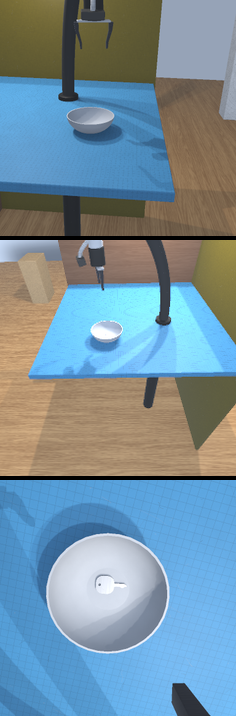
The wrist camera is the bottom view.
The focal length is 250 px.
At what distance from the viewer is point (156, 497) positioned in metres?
0.353

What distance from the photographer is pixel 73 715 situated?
43.2cm

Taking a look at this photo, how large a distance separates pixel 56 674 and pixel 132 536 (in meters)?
0.256

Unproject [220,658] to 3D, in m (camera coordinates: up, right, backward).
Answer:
(-0.100, 0.168, -0.415)

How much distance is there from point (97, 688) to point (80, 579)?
190mm

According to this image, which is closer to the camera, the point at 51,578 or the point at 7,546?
the point at 51,578

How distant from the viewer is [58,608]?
348 millimetres

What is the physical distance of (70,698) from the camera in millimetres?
424

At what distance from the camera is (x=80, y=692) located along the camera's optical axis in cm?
42.2

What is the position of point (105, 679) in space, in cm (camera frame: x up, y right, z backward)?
(-13.7, -2.1, -41.7)

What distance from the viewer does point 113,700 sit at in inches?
16.84

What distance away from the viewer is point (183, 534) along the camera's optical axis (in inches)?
14.41

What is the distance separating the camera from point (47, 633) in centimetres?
39.5

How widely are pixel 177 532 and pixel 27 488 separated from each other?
223mm

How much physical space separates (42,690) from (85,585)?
0.201 metres

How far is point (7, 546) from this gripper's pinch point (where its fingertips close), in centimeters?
32.0

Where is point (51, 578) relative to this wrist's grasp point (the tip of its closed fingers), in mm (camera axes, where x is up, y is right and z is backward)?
(66, -72, -222)

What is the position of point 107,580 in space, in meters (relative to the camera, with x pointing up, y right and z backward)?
(0.026, -0.016, -0.370)

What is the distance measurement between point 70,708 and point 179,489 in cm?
39.1

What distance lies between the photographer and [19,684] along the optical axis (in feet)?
1.360

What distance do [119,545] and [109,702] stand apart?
269 mm
